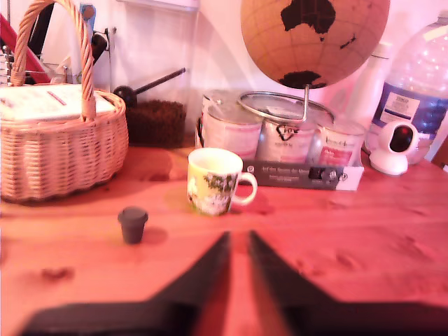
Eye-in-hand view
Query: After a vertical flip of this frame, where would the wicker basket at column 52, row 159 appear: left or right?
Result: left
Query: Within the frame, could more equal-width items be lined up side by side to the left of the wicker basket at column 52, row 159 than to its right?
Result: no
